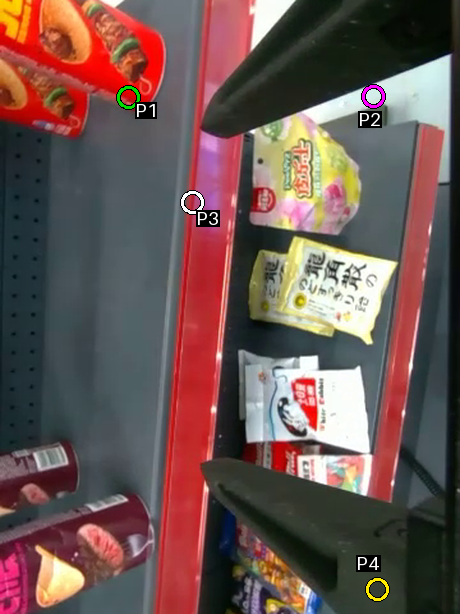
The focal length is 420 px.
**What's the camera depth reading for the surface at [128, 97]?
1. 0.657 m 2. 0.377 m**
2

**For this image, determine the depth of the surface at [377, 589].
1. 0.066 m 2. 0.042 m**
1

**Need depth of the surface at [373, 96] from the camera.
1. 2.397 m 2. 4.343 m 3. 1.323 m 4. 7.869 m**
3

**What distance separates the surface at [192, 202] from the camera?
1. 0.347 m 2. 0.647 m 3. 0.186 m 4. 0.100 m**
1

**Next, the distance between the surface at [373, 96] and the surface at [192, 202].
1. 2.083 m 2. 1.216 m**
2

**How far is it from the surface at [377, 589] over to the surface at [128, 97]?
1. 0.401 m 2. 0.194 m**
1

